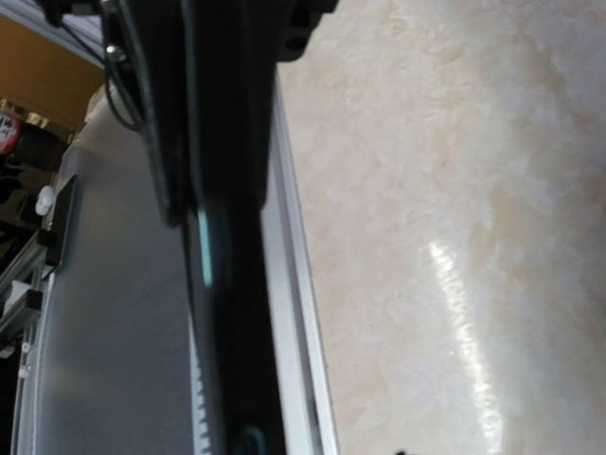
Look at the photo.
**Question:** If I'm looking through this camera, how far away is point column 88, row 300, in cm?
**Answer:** 55.0 centimeters

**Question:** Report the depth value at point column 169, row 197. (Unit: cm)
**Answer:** 10.4 centimeters

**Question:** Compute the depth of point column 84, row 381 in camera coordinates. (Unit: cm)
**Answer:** 49.2 centimeters

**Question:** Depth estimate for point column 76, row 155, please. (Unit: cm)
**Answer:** 79.8 centimeters

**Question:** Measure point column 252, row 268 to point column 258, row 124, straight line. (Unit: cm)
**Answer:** 3.6 centimeters

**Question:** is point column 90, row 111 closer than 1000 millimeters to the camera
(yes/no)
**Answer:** yes

